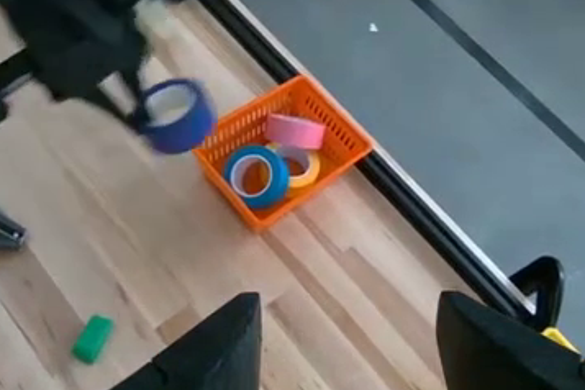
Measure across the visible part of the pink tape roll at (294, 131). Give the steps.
Actual size ≈ 6.0 cm
Opposite edges: (266, 127), (324, 136)
Apparent size = √((324 − 266)² + (136 − 127)²) = 59 px
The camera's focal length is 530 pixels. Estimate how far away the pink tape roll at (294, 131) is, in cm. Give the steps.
Distance from the camera = focal length × actual size / apparent size = 530 × 6.0 / 59 = 53.9 cm
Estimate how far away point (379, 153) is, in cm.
58.6
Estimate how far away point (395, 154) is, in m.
1.69
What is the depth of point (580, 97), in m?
1.99
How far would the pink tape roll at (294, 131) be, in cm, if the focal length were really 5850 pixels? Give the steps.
Distance from the camera = focal length × actual size / apparent size = 5850 × 6.0 / 59 = 594.9 cm
